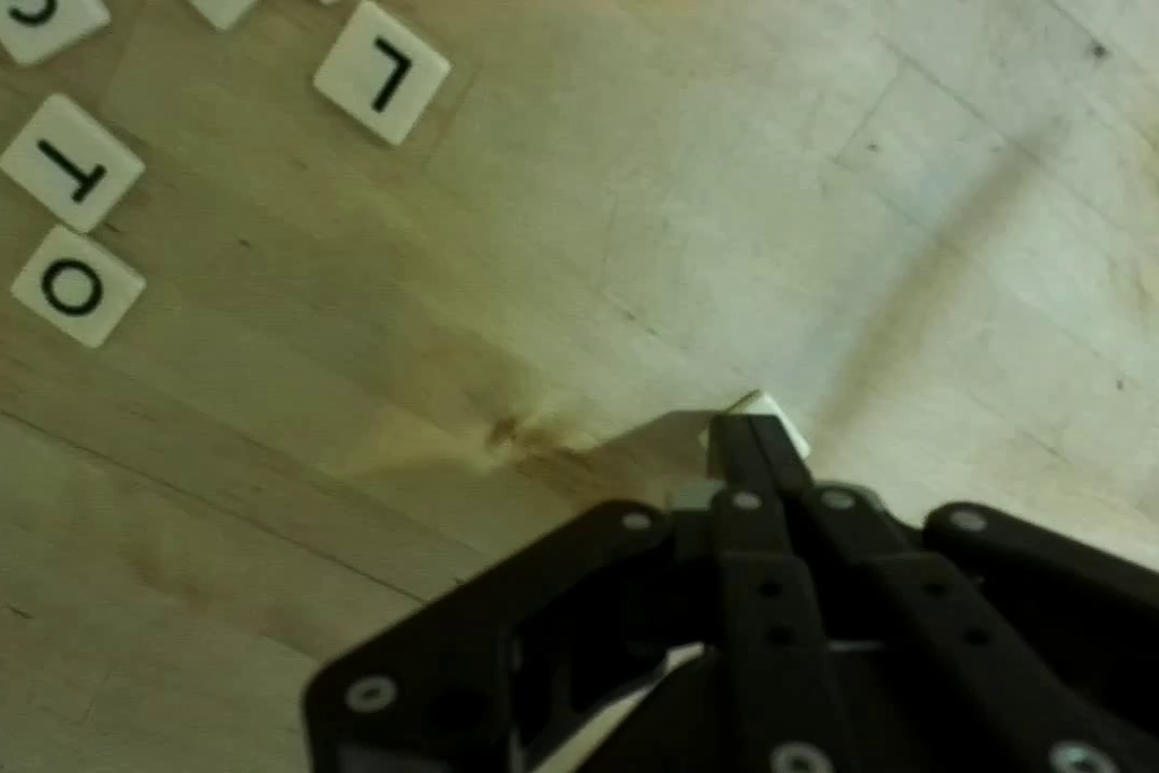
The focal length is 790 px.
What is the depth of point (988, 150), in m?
0.16
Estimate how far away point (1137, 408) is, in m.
0.19
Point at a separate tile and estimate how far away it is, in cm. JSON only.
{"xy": [75, 286], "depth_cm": 15.6}
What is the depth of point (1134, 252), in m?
0.17
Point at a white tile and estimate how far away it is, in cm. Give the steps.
Pixel: (65, 159)
Edges: (41, 201), (102, 126)
Size in the image = sqrt((102 - 41)^2 + (201 - 126)^2) = 97 px
True size: about 1.9 cm
Distance = focal length * true size / size in the image = 790 * 1.9 / 97 = 15.5 cm
